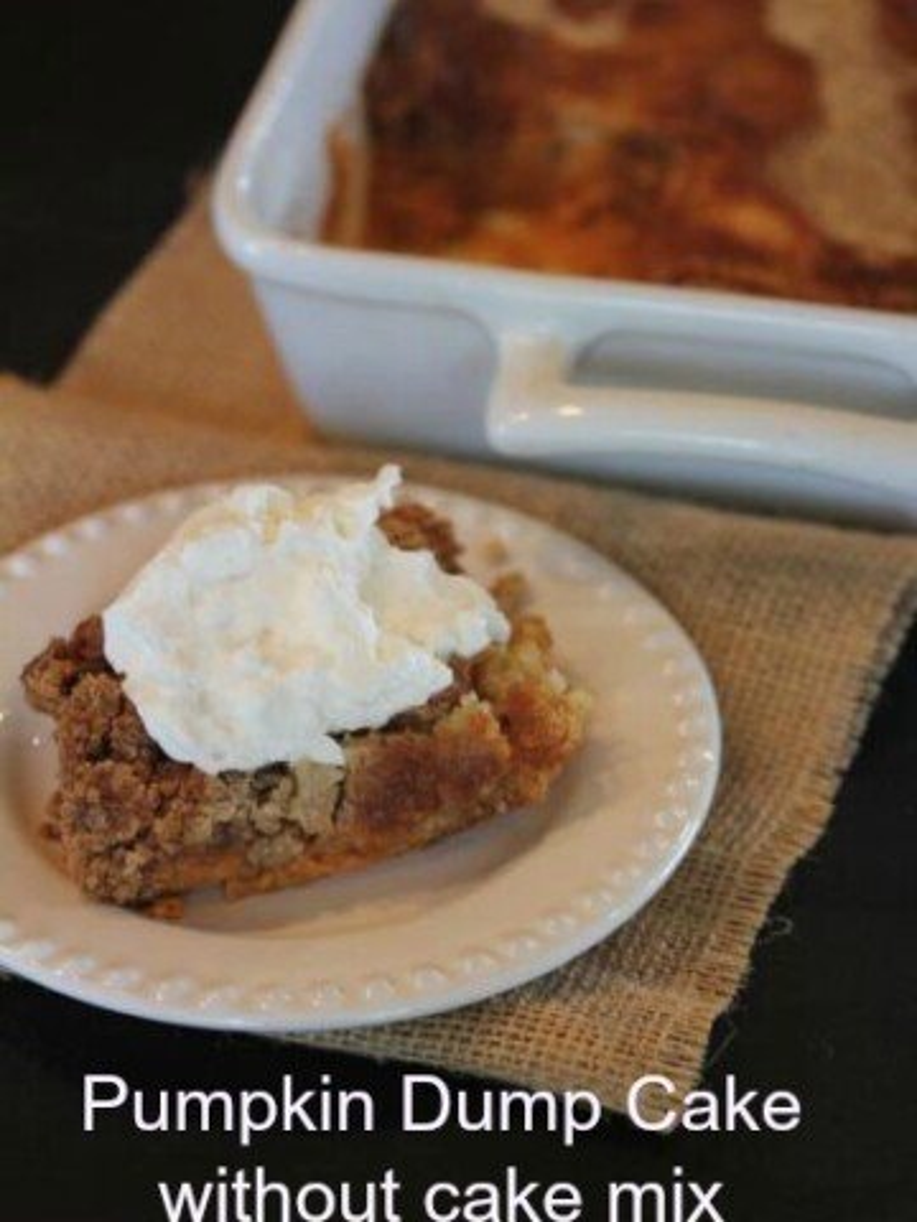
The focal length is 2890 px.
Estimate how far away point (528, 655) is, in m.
0.658
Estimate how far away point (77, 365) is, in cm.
82.4
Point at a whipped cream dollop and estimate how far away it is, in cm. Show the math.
Location: (291, 625)
Opposite edges: (113, 665), (480, 589)
Size in the image = √((480 - 113)² + (665 - 589)²) = 375 px
Actual size ≈ 8.1 cm
Depth = focal length · actual size / size in the image = 2890 · 8.1 / 375 = 62.4 cm
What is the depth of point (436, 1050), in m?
0.607
